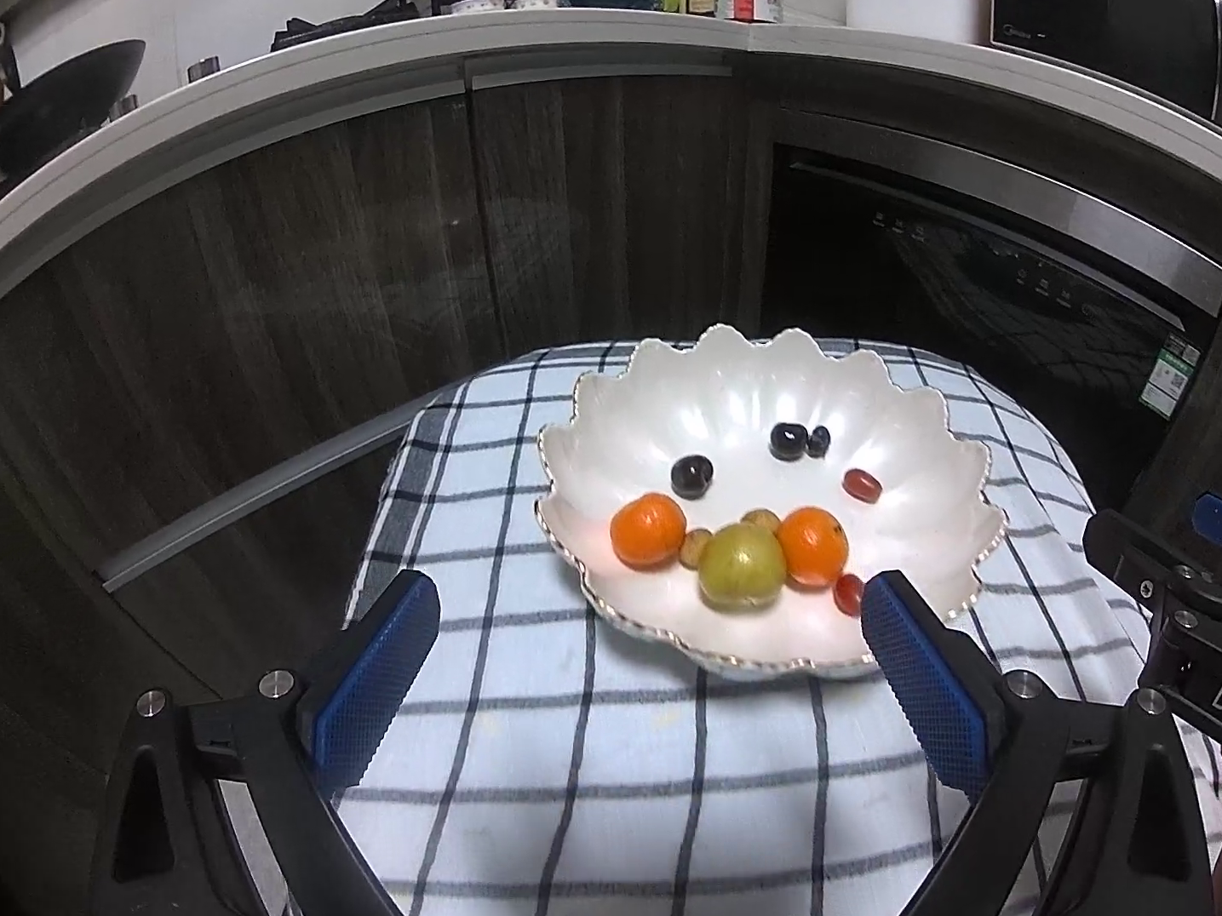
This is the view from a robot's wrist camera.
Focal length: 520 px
Of the green fruit and the built-in dishwasher, which is a longer way from the camera?
built-in dishwasher

In the real world, how wide is the green fruit in centimetres?
4.7

Give me the range from the camera to the blue-and-white checked cloth. I need it in centimetres.
20.6

From where this photo was taken, how far away is the white scalloped bowl in centimetres?
40.6

